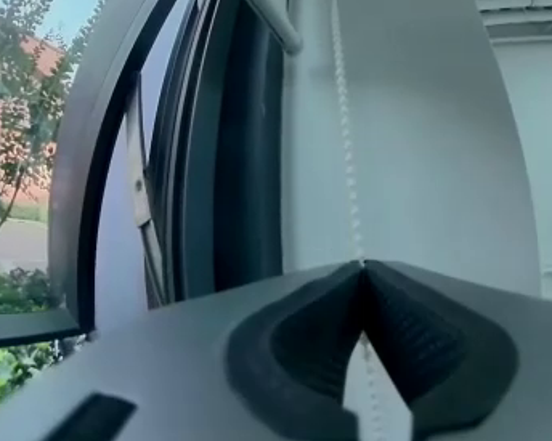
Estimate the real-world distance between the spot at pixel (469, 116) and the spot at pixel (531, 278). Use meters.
0.151 m

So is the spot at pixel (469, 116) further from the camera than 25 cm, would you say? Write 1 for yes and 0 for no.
0

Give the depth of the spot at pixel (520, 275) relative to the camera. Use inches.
5.4 in

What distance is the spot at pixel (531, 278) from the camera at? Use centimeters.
13.1 cm

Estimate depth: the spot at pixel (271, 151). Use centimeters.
23.0 cm

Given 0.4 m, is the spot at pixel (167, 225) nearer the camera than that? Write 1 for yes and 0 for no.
1

